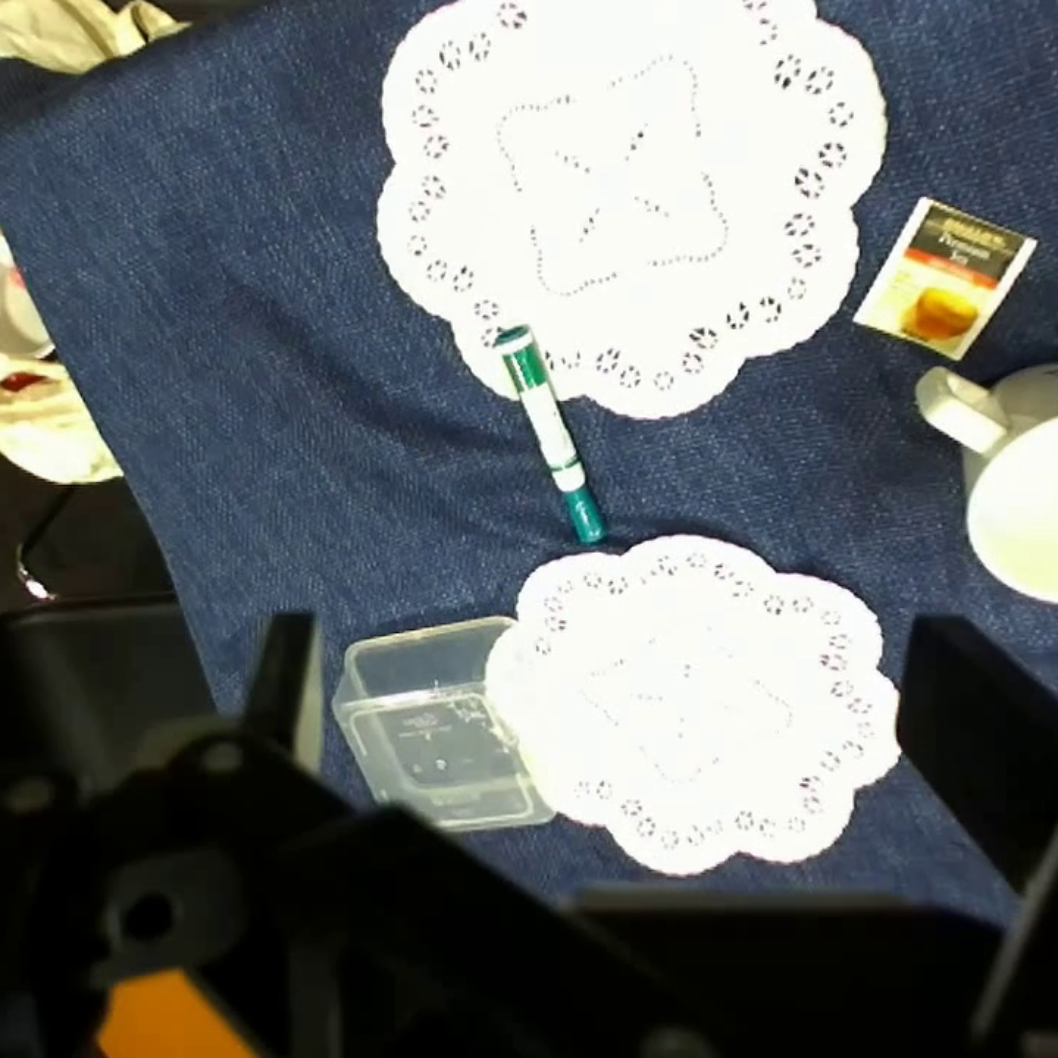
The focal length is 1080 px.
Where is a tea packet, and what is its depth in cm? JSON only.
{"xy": [947, 281], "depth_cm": 52.1}
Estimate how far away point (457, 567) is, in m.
0.670
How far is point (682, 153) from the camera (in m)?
0.523
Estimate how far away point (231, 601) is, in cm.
72.7
